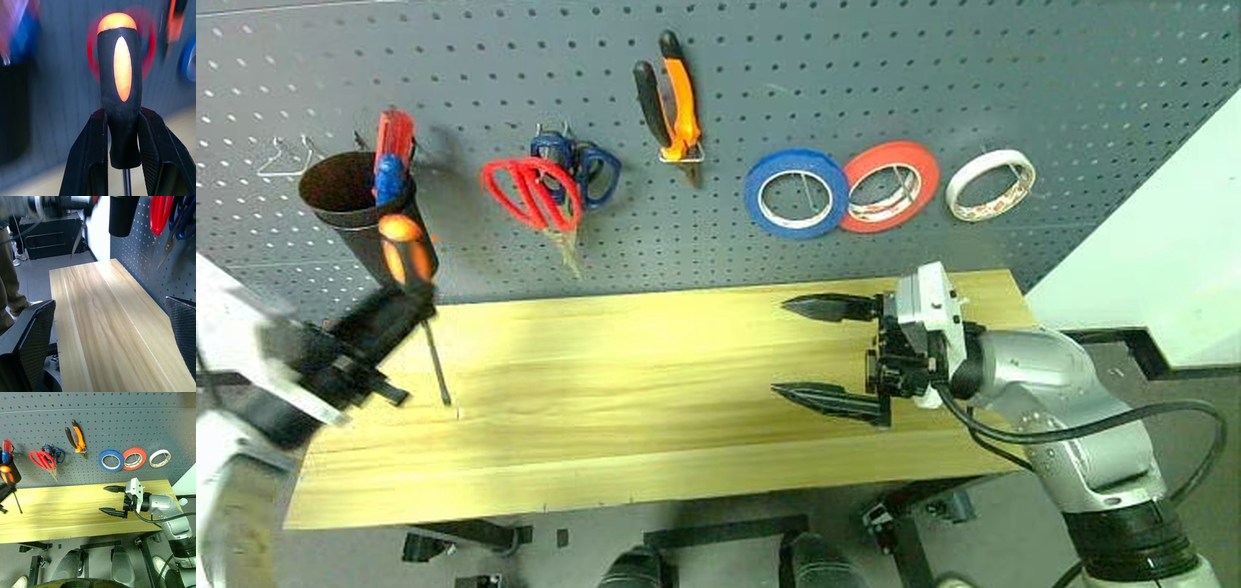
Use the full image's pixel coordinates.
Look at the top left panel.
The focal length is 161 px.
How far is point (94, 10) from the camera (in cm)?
24.1
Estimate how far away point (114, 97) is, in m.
0.090
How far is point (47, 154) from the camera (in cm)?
33.5
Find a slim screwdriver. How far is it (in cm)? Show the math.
Position in the image: (121, 81)
Endpoints: (102, 105), (140, 103)
Span in pixels = √((140 − 102)² + (105 − 103)²) = 38 px
True span ≈ 2.2 cm
Depth = focal length × true span / span in pixels = 161 × 2.2 / 38 = 9.3 cm
